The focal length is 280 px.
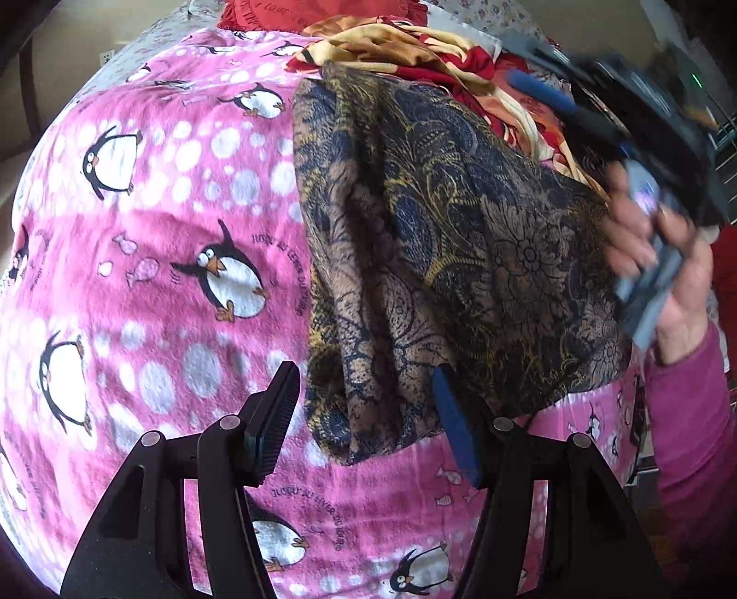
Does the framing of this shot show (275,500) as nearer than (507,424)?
No

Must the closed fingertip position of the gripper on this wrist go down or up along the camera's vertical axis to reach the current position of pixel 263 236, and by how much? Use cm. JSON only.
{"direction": "up", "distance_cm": 7.2}

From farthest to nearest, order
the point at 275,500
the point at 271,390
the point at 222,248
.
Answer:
the point at 222,248
the point at 275,500
the point at 271,390

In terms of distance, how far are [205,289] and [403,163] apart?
0.437 ft

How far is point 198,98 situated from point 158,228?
10.5 centimetres

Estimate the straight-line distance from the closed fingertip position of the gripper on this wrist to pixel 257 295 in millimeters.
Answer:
68

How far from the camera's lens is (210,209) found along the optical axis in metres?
0.14

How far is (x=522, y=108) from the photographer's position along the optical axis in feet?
0.90

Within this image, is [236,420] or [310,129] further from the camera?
[310,129]

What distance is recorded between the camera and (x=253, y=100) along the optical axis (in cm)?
15.2

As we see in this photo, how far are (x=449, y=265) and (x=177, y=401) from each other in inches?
6.43

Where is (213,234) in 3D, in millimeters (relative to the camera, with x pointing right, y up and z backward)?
(-83, 37, -137)

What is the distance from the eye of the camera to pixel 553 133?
386 millimetres

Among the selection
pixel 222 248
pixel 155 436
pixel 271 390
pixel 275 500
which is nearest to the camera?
pixel 155 436

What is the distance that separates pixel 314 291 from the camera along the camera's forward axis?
150 mm

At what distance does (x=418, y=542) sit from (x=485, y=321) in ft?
0.52

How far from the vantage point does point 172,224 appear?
12.7 cm

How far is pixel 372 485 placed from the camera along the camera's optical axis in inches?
5.49

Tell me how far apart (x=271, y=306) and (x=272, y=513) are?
11.0 cm

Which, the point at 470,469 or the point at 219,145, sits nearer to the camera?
the point at 470,469

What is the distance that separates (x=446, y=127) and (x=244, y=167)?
14.7cm

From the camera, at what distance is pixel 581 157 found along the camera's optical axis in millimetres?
898

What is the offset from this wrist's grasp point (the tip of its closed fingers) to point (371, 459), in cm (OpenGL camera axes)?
(0.4, -5.5, -1.4)

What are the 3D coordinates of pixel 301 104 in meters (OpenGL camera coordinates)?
(-0.034, 0.106, -0.124)

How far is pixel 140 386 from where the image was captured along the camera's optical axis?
0.09 m

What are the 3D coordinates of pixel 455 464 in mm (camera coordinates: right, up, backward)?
(63, -113, -167)

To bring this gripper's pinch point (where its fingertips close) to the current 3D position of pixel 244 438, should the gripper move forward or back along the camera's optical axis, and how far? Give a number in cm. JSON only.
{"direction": "back", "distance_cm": 6.2}
